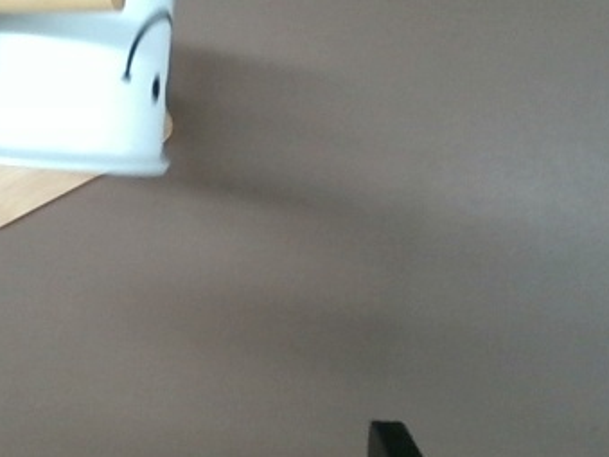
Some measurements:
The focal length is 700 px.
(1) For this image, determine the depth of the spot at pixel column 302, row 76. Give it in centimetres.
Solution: 51.6
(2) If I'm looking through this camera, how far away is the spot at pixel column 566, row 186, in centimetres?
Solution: 56.5
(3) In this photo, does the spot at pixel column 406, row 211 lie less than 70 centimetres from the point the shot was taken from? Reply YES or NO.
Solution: YES
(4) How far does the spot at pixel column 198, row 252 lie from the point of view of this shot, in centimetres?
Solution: 51.7
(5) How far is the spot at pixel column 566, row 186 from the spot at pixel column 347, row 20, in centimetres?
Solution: 21.2
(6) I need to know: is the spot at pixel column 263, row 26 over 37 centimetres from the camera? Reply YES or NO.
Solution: YES
